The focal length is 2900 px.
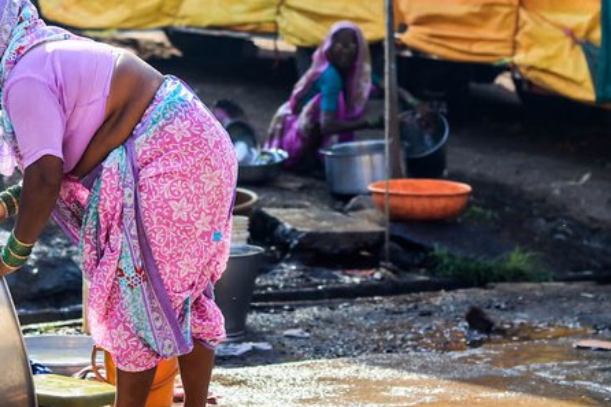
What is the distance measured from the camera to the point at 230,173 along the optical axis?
8.20 m

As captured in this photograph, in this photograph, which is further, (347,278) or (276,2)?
(276,2)

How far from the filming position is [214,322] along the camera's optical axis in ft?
27.6

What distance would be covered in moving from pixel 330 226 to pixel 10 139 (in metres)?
7.66

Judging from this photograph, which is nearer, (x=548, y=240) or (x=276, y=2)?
(x=548, y=240)

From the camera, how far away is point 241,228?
1407 centimetres

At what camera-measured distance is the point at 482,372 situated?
37.1 feet

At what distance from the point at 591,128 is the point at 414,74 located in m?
1.78

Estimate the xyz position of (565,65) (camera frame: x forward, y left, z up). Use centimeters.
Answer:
(1921, -172, 92)

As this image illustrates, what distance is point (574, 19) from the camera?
1896 centimetres

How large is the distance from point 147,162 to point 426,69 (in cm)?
1546

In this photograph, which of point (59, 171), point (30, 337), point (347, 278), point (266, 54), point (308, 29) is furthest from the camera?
point (266, 54)

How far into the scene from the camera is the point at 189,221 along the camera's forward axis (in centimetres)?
805

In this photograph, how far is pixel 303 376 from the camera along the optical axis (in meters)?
11.2

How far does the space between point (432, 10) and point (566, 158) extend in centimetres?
158

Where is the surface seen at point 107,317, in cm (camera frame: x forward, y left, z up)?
(813, 56, -32)

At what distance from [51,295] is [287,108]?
230 inches

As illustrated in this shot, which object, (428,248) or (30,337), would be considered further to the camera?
(428,248)

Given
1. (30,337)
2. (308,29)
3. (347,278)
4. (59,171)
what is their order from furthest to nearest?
(308,29) > (347,278) > (30,337) > (59,171)

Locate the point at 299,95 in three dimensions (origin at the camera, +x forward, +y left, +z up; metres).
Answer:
(18.82, 0.04, 0.70)

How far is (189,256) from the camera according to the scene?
26.6ft

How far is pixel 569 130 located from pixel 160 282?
14.4 metres

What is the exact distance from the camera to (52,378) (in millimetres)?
9564
